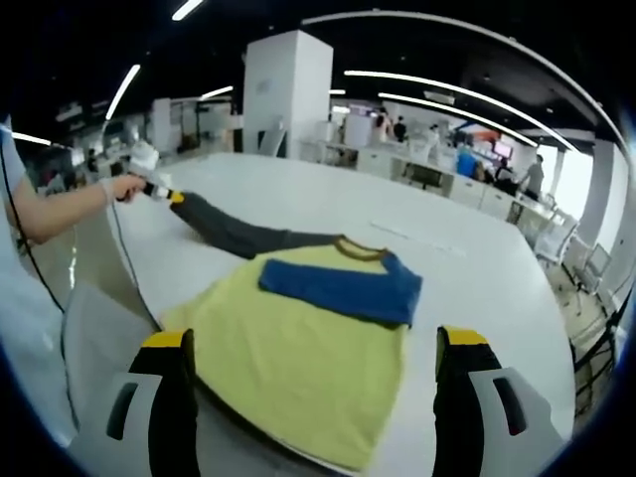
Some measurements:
Which would the camera see as farther away: point (x=340, y=59) or point (x=360, y=92)?
point (x=360, y=92)
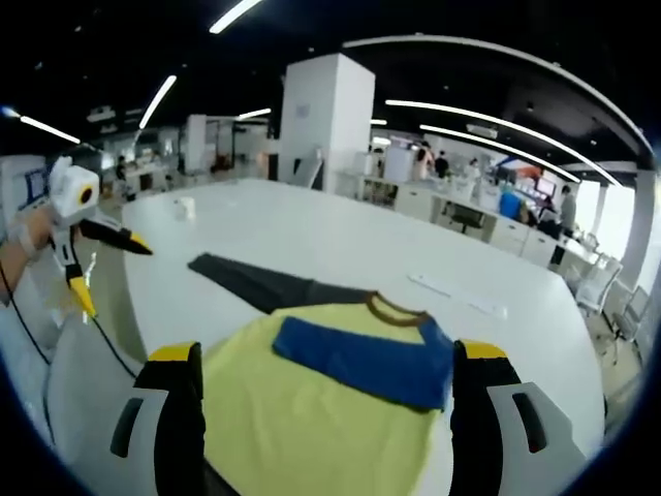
Which would the camera see as farther away: point (x=479, y=136) or point (x=326, y=279)?
point (x=479, y=136)
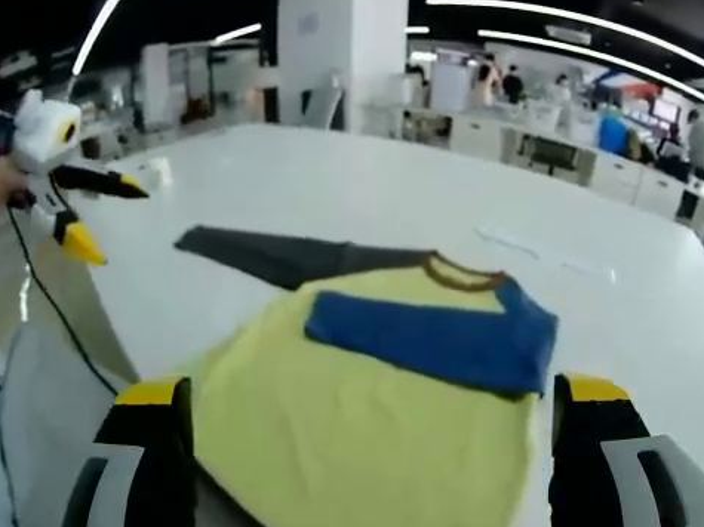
Which would the camera see as farther away: point (x=131, y=139) or point (x=270, y=37)?
point (x=131, y=139)
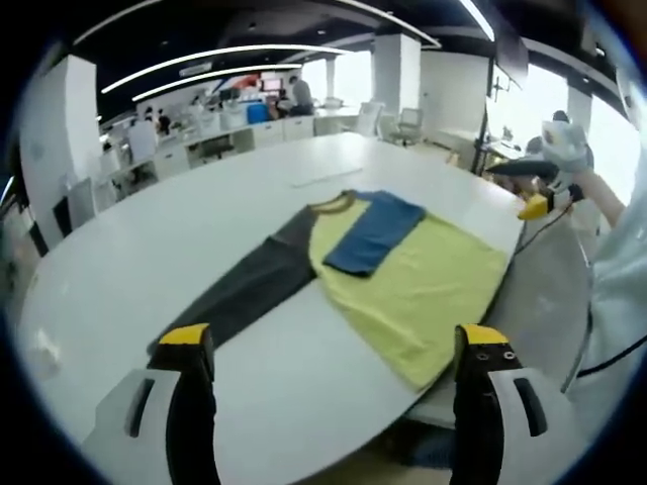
Which would the camera see as farther away: point (x=240, y=159) or point (x=477, y=122)?
point (x=477, y=122)
